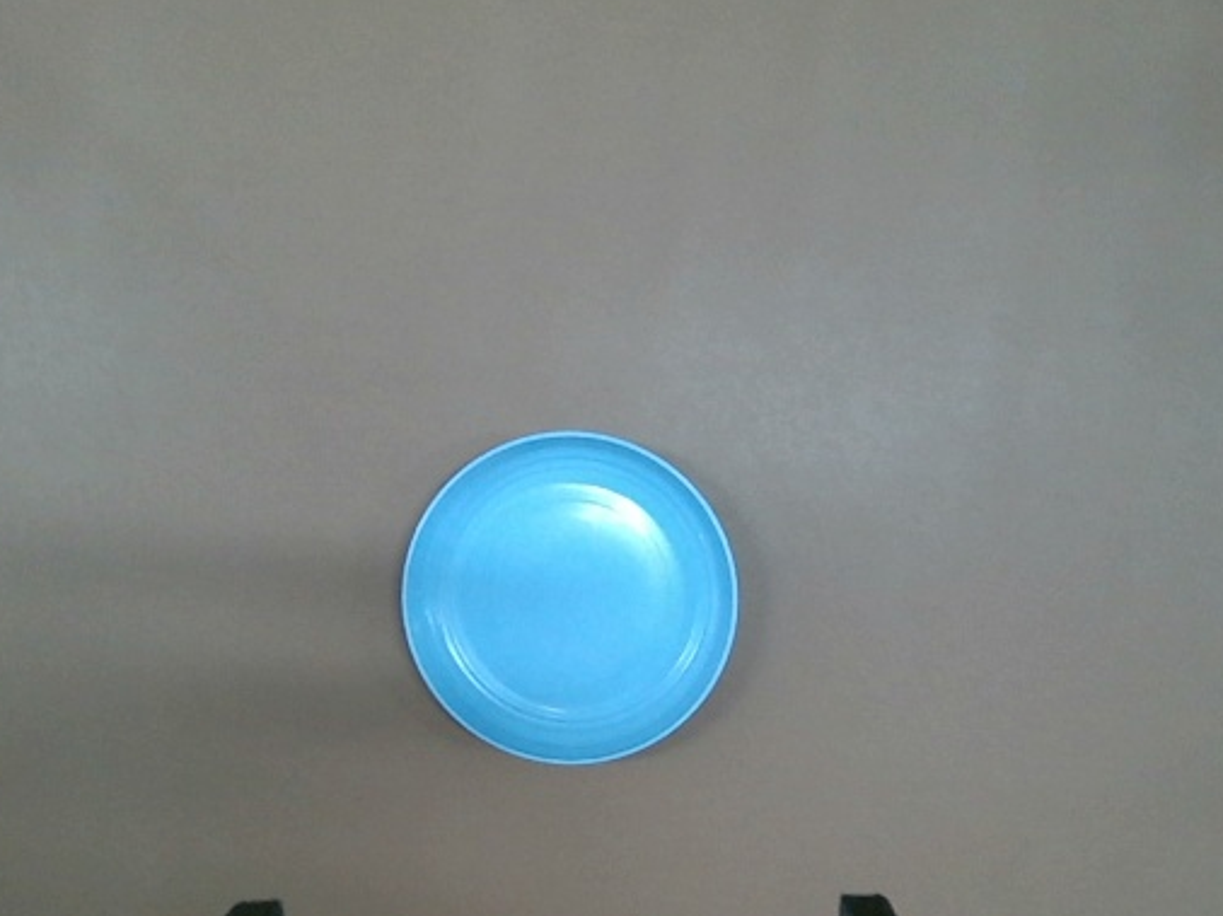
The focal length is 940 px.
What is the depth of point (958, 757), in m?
0.58
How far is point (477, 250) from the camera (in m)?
0.55
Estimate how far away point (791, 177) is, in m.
0.55
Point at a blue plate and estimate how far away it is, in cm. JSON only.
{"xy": [569, 588], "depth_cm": 56.8}
